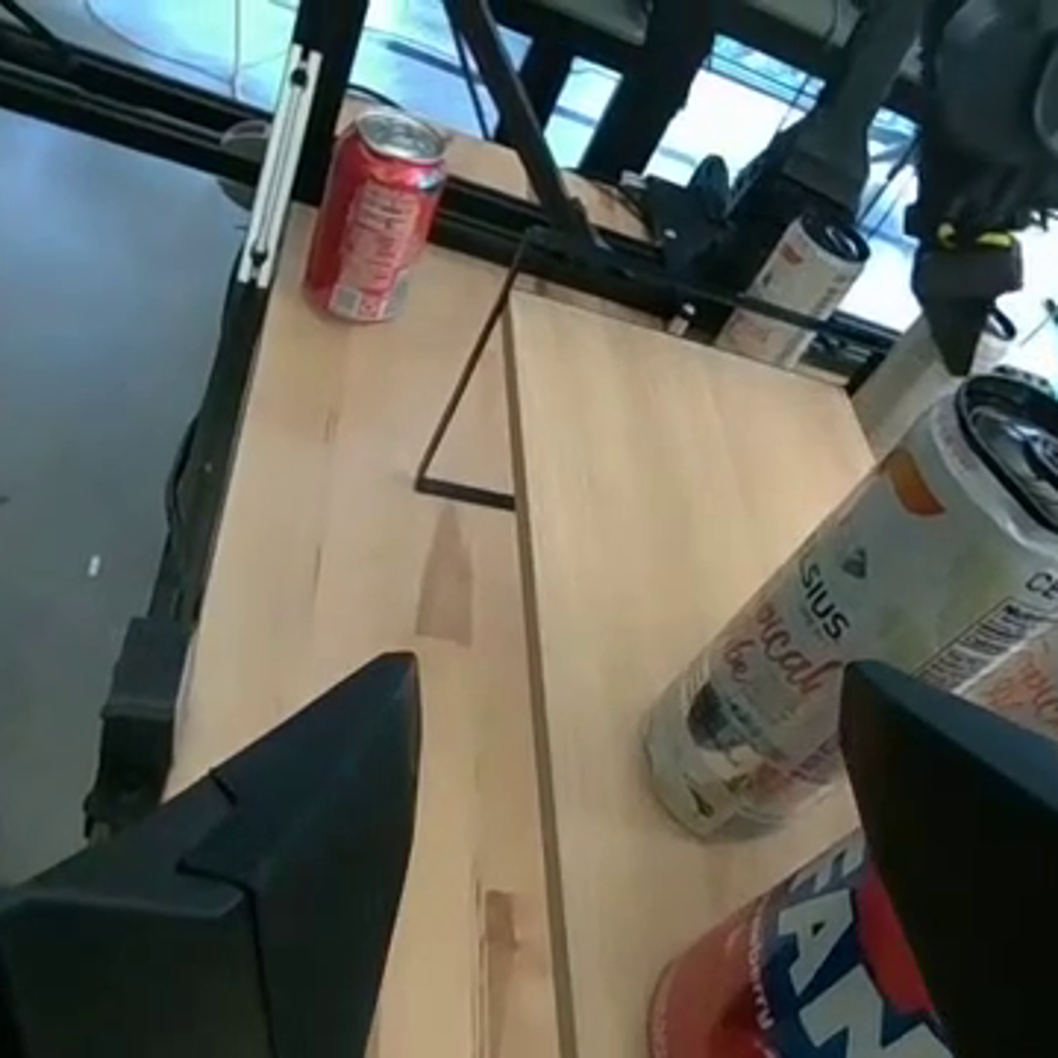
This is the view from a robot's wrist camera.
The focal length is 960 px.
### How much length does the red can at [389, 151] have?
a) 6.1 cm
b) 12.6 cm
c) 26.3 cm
b)

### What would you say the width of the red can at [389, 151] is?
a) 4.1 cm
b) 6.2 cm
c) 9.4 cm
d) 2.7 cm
b)

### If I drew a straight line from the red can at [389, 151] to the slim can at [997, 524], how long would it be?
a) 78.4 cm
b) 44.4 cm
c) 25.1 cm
b)

